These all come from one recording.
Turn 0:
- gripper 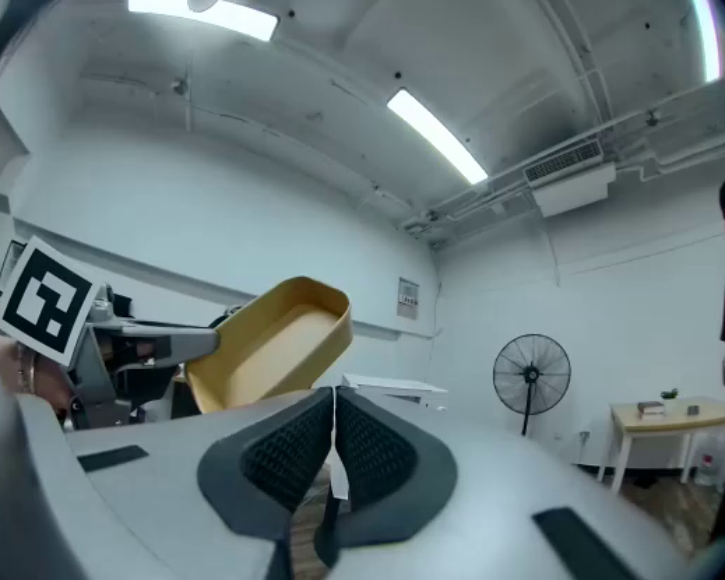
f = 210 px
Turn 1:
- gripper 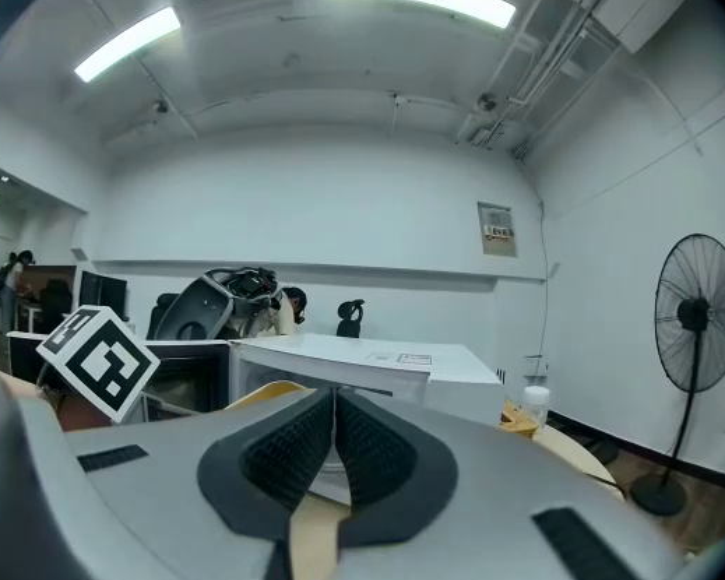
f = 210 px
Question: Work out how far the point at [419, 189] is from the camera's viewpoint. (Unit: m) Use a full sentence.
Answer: The camera sees the point at [419, 189] at a depth of 1.89 meters.

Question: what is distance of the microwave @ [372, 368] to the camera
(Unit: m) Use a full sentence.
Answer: The microwave @ [372, 368] is at a depth of 0.25 meters.

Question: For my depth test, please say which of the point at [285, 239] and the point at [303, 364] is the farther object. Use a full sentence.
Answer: Between the point at [285, 239] and the point at [303, 364], the one lying at greater depth is the point at [285, 239].

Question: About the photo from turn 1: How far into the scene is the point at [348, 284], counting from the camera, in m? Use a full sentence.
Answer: The camera depth at the point at [348, 284] is 1.87 meters.

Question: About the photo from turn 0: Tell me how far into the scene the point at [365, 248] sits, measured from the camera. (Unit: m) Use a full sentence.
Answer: The camera depth at the point at [365, 248] is 2.68 meters.

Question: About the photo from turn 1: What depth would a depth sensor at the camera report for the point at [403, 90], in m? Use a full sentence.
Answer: The camera is separated from the point at [403, 90] by 1.48 meters.

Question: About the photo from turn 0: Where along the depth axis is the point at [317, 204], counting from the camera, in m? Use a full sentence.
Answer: From the lens, the point at [317, 204] is about 2.33 meters away.

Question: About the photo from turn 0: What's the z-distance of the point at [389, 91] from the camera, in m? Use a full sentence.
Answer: The z-distance from the camera to the point at [389, 91] is 1.46 meters.

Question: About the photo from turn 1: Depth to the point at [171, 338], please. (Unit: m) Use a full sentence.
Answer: The distance between the camera and the point at [171, 338] comes out to 0.77 meters.

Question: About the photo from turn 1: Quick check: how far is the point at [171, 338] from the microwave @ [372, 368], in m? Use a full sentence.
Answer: The direct distance between the point at [171, 338] and the microwave @ [372, 368] works out to 1.07 meters.

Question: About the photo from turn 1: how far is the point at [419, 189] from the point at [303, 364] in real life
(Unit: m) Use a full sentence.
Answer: The vector from the point at [303, 364] to the point at [419, 189] has a length of 2.03 meters.

